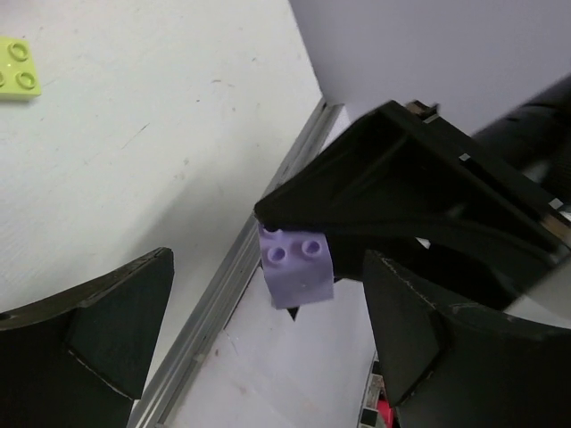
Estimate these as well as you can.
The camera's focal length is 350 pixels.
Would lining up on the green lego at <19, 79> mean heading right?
nope

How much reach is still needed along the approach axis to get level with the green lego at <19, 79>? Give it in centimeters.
That'd be 10.5 centimeters.

